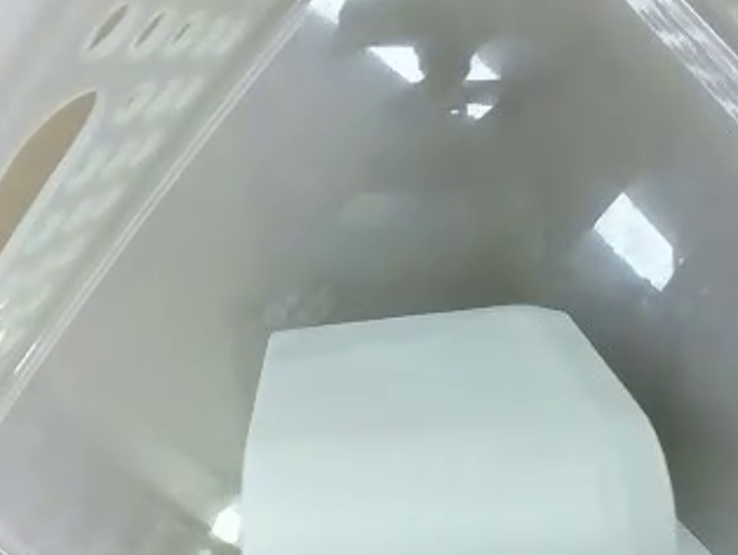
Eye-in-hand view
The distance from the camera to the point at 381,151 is 15.7 centimeters.
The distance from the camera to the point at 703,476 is 17.3 centimeters.
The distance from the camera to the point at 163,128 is 15.1 centimeters.
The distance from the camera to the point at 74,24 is 9.0 centimeters.
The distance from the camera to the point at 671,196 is 15.6 centimeters.
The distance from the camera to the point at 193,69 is 13.9 centimeters.
